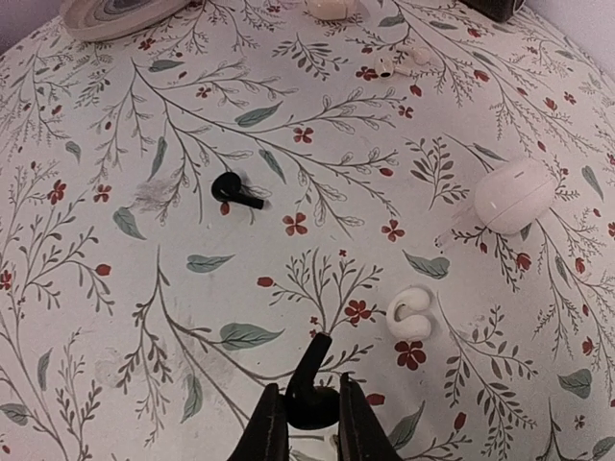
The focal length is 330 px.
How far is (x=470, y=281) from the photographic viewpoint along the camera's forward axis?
0.550 ft

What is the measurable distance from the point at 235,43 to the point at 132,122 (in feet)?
0.361

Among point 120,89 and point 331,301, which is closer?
point 331,301

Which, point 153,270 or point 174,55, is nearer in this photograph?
point 153,270

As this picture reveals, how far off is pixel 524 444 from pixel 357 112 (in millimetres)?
235

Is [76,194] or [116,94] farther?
[116,94]

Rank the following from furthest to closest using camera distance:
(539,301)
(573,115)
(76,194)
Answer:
(573,115) > (76,194) > (539,301)

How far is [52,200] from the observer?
18.7cm

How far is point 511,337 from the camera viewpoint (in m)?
0.155

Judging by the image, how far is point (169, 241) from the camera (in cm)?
17.7

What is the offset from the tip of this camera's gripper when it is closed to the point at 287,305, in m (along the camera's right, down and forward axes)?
(-0.012, -0.013, 0.070)

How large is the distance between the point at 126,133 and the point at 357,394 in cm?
22.6

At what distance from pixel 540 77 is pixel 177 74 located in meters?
0.334

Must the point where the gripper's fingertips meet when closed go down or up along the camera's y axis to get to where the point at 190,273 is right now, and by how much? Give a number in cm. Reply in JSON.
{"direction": "up", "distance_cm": 2.8}

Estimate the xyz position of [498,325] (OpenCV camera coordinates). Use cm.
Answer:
(10.7, 5.4, 15.8)

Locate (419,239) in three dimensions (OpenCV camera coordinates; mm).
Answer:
(62, 6, 178)

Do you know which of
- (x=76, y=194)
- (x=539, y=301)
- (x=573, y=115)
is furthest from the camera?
(x=573, y=115)

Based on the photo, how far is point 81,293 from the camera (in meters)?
0.163

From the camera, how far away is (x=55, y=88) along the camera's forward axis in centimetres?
23.6

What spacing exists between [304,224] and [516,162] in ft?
0.457

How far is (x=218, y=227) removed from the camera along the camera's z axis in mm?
180

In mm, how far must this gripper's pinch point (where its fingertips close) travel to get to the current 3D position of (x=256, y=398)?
66

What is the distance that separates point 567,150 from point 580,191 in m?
0.039

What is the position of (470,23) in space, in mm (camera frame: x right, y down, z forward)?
(170, -216, 270)

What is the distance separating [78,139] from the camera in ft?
0.682

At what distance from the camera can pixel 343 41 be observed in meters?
0.245

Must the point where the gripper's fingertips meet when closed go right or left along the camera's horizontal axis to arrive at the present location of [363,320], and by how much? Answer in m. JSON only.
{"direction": "right", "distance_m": 0.027}
